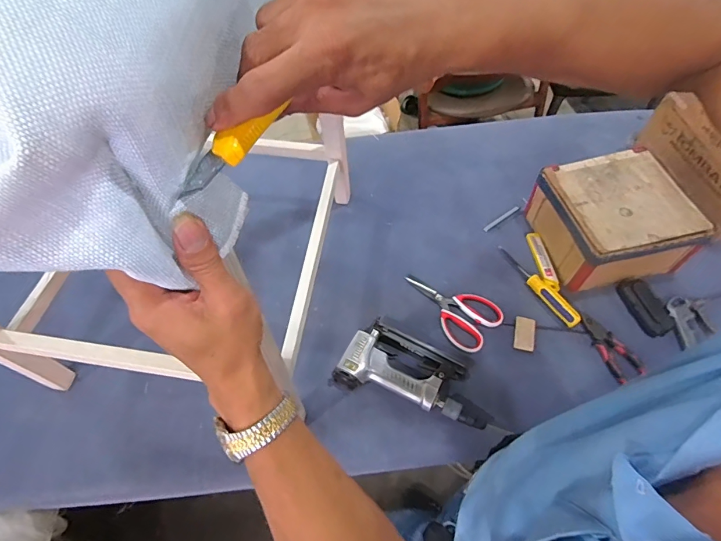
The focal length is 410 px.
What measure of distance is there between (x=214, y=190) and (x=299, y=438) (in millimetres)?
187

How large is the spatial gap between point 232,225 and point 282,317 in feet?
1.744

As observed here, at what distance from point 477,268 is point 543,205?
7.45 inches

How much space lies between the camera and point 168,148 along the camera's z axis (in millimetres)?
217

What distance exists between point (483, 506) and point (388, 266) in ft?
1.598

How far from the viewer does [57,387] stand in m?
0.728

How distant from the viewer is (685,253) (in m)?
0.794

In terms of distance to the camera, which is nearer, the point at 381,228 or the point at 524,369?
the point at 524,369

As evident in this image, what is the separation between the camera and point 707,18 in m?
0.267

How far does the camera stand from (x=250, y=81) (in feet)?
0.687

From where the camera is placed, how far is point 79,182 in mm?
190

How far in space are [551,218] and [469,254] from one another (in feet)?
0.578

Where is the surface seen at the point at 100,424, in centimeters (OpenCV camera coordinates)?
(-44.4, 26.4, 70.6)

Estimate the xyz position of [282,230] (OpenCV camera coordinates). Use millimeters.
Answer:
(-170, -88, 897)

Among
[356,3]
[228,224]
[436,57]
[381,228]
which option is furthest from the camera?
[381,228]

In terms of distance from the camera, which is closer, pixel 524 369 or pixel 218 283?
pixel 218 283

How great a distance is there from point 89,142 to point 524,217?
0.855 meters

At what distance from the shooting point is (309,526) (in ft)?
0.942

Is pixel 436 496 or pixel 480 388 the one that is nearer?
pixel 480 388

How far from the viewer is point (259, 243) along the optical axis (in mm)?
882

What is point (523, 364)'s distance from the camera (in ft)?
2.414

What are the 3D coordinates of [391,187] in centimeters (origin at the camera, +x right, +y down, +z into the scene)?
(7.2, -19.6, 96.8)

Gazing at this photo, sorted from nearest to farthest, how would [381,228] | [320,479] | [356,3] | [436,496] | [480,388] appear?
1. [356,3]
2. [320,479]
3. [480,388]
4. [381,228]
5. [436,496]
